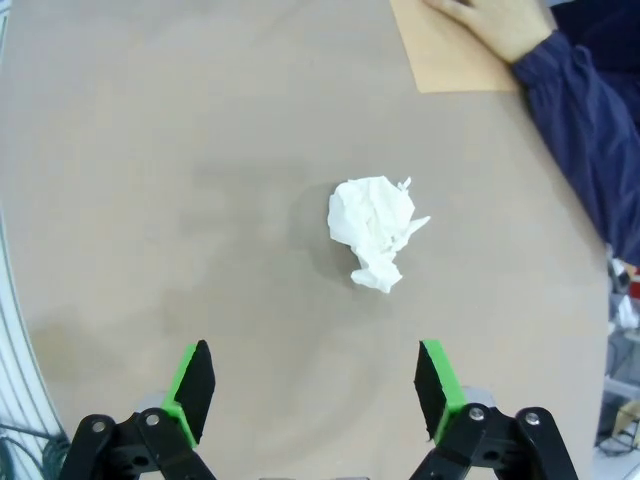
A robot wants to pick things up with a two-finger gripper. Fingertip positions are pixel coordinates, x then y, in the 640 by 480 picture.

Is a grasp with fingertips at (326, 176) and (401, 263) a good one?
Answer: Yes

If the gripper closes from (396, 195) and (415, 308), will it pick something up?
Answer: No

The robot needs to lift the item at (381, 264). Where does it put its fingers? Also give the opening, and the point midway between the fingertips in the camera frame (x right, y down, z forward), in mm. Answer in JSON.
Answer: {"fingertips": [[318, 249], [422, 220]], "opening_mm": 85, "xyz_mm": [40, -12, 268]}

